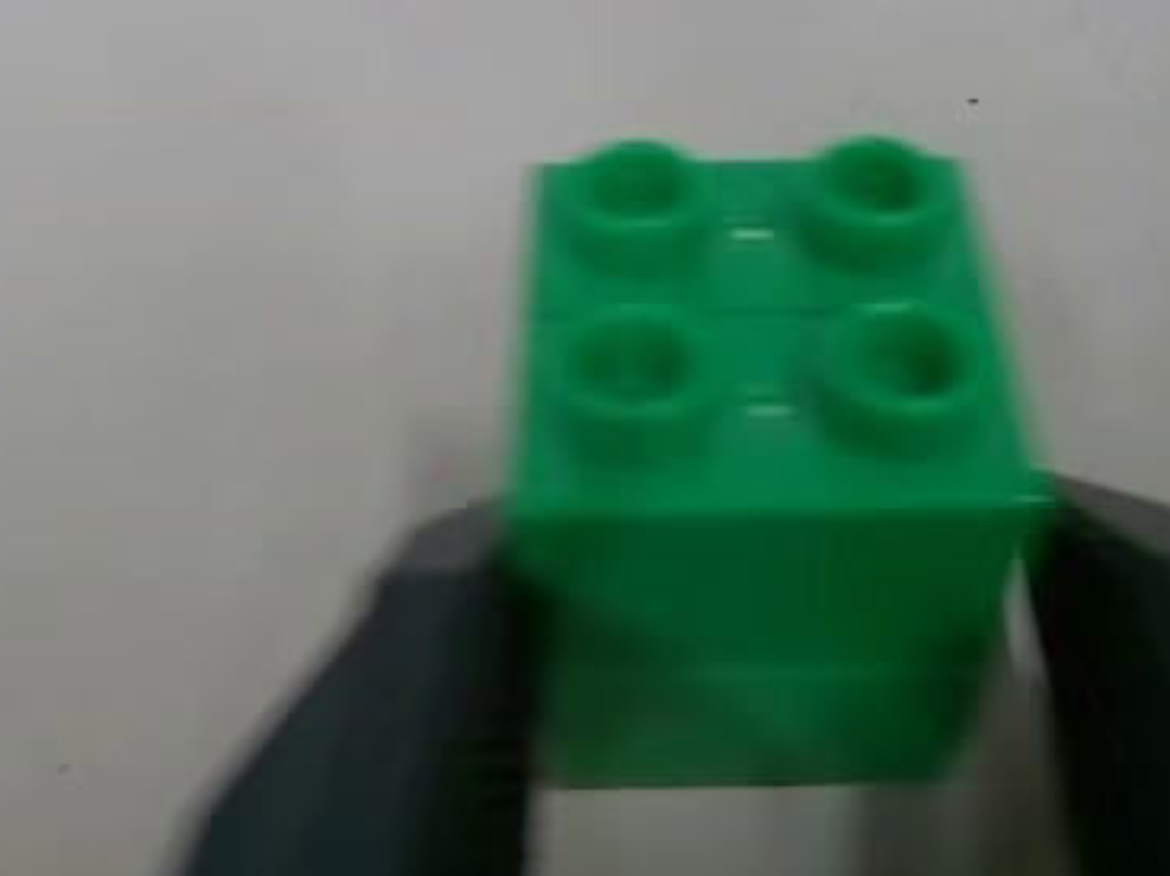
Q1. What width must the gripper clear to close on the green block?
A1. About 1.3 in

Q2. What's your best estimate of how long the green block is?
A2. About 1.8 in

